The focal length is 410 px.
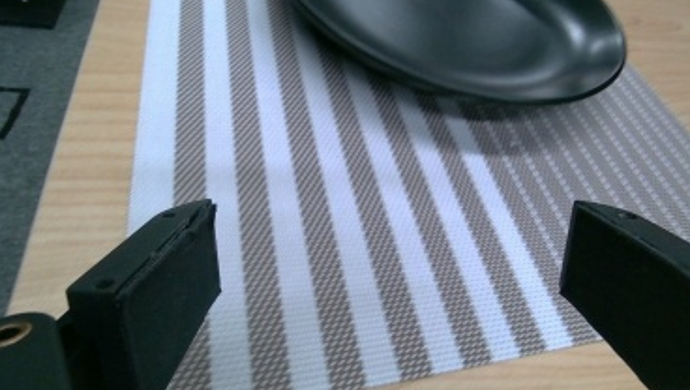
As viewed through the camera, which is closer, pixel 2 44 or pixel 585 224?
pixel 585 224

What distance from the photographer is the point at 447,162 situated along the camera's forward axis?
0.187 meters

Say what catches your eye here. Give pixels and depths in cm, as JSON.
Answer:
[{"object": "striped placemat", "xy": [351, 254], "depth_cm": 15.1}]

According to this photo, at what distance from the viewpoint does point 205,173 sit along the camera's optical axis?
0.159 m

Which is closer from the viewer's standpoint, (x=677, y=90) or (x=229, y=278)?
(x=229, y=278)

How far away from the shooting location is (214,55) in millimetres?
198

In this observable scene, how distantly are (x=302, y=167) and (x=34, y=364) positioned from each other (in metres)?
0.124

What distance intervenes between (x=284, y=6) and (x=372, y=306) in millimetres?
178

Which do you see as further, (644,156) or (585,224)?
(644,156)

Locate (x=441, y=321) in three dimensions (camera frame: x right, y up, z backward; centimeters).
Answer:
(3.4, -4.5, -14.2)

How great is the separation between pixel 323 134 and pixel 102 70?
0.331 ft

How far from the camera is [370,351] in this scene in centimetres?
13.2

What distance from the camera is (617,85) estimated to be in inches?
10.03

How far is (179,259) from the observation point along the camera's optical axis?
75 mm

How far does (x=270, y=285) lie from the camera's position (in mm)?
138

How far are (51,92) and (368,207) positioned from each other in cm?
114.6

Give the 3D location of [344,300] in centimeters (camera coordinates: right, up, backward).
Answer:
(0.0, -3.6, -14.0)

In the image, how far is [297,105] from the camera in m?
0.189
